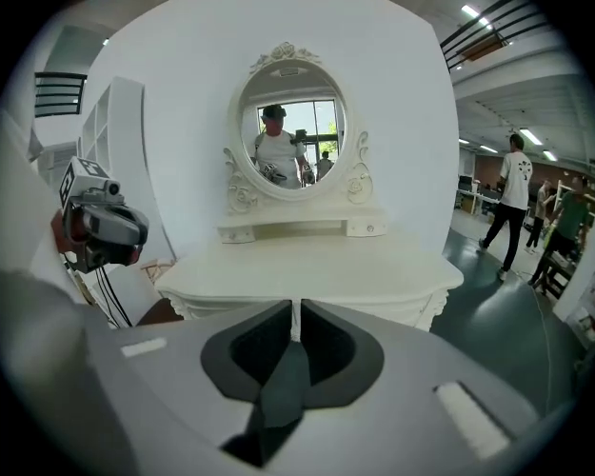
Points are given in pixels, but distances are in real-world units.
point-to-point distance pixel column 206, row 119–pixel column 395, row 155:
0.905 m
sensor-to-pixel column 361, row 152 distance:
0.504 m
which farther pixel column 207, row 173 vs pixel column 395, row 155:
pixel column 207, row 173
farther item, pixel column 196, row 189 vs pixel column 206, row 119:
pixel column 196, row 189
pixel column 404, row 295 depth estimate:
0.276 m
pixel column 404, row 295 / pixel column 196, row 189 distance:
0.975 m
